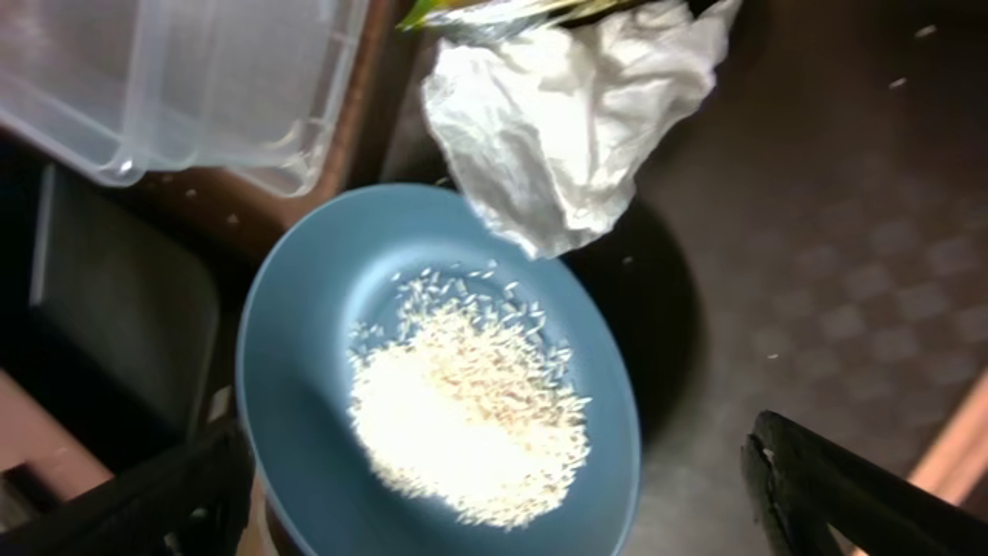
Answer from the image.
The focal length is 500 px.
**Would a leftward move of the gripper carry it away from the white tissue?**
yes

**So, are my fingers currently left of the small light-blue bowl seen at (389, 230)?**
no

**To get the white tissue to the small light-blue bowl seen at (389, 230), which way does it have to go in the frame: down or up?**
down

**fingertips short of the white tissue after moving the gripper 23 cm forward?**
no

**Does a forward translation of 6 cm leave the gripper's fingertips short of the point level with the small light-blue bowl seen at (389, 230)?**
yes

